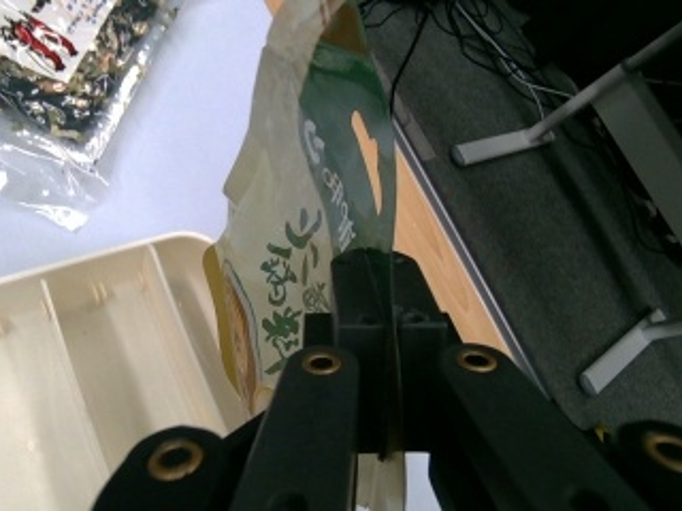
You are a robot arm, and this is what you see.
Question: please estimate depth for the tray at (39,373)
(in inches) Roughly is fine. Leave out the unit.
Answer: 9

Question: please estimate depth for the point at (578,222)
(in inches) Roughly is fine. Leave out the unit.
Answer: 64

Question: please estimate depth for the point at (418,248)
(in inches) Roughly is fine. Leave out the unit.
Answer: 16

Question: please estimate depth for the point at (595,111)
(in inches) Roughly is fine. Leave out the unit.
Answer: 57

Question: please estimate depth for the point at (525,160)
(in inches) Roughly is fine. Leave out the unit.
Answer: 64

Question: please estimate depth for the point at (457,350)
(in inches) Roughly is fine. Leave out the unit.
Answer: 3

